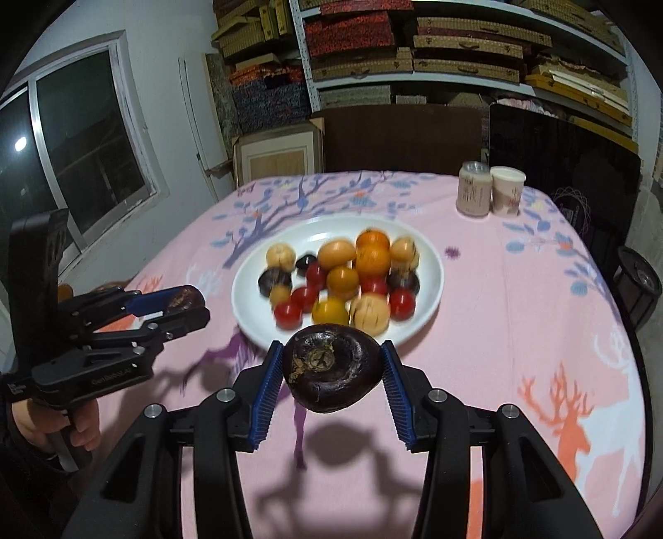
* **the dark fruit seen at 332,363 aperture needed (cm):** 4.4
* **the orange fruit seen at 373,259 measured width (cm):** 4.1
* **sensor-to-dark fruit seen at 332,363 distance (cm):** 10.6
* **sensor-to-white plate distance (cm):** 29.3
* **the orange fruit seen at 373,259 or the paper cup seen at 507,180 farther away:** paper cup
